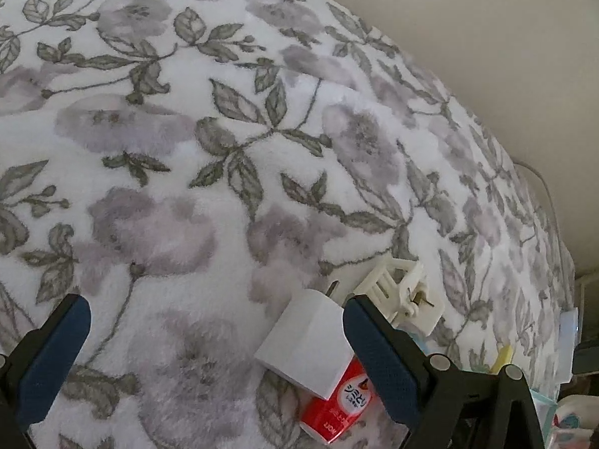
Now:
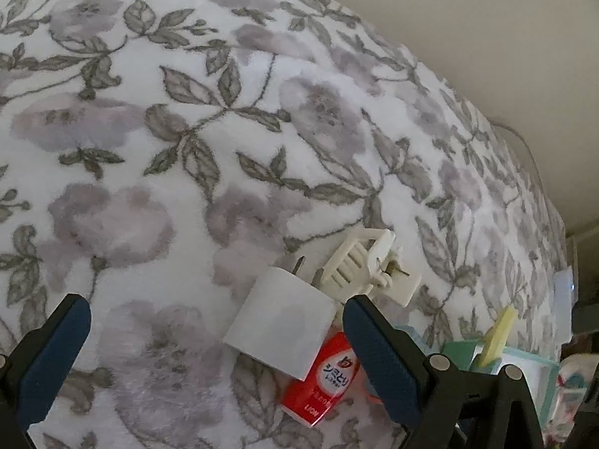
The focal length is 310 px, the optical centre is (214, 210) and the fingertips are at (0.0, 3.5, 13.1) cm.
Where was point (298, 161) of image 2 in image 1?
[337, 187]
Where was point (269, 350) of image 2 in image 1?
[296, 367]
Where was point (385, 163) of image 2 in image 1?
[415, 195]
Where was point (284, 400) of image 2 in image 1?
[304, 417]
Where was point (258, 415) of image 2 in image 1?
[277, 430]
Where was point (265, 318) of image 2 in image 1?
[295, 336]
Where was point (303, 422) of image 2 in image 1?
[319, 439]
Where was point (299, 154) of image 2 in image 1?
[338, 180]
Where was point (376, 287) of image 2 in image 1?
[403, 315]
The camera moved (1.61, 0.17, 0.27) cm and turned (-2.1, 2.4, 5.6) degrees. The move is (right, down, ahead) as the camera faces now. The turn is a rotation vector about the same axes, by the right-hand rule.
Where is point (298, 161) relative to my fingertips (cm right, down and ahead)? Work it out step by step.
Match in image 1: (337, 187)
Lens distortion: too large to triangulate
Estimated depth ≈ 18.5 cm
Right of the camera ≈ 5.2 cm
Down from the camera ≈ -3.0 cm
From the fingertips = (right, down, depth) - fingertips = (5.2, -3.0, 18.5) - (0.0, 3.5, 13.1) = (5.2, -6.5, 5.4) cm
Between the fingers? no
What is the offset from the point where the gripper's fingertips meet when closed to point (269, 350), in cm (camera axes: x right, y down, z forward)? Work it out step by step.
Match in image 1: (296, 367)
Lens distortion: too large to triangulate
Estimated depth ≈ 12.3 cm
Right of the camera ≈ 2.4 cm
Down from the camera ≈ 6.1 cm
From the fingertips = (right, down, depth) - fingertips = (2.4, 6.1, 12.3) - (0.0, 3.5, 13.1) = (2.4, 2.6, -0.8) cm
Between the fingers? no
